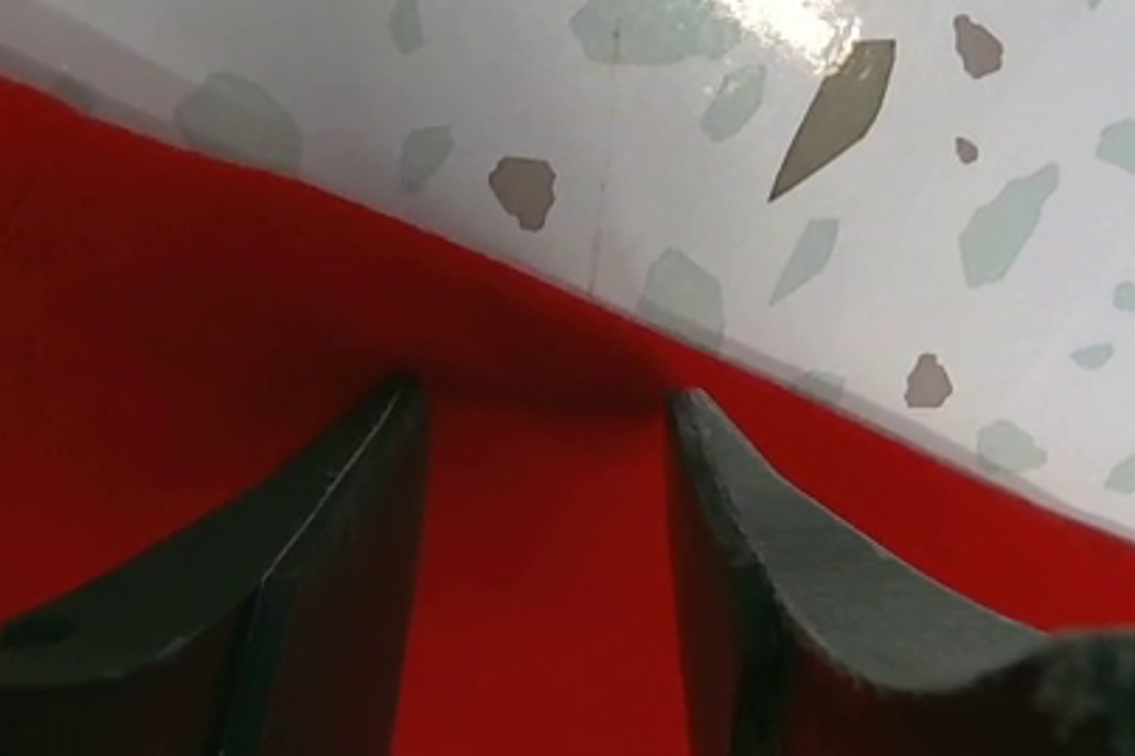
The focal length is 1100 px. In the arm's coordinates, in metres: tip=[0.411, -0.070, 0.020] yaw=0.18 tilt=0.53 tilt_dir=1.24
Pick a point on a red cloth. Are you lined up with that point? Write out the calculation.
Red cloth: at (1, 330)
Spot straight below the gripper: (534, 390)
Error right in the image ≈ -0.065 m
Error up in the image ≈ 0.018 m
Image right, in the arm's axes = (cos(yaw), sin(yaw)) = (cos(0.18), sin(0.18)) = (0.984, 0.179)
Image up, in the arm's axes = (-sin(yaw), cos(yaw)) = (-0.179, 0.984)
Move = error right × image right + error up × image up = -0.065 × (0.984, 0.179) + 0.018 × (-0.179, 0.984) = (-0.067, 0.006) m
Target = tip + move = (0.411, -0.070) + (-0.067, 0.006) = (0.344, -0.064) m
Distance to move = √((-0.067)² + 0.006²) = 0.067 m
Lined up (within 0.02 m)? 0.067 ≥ 0.02, so no
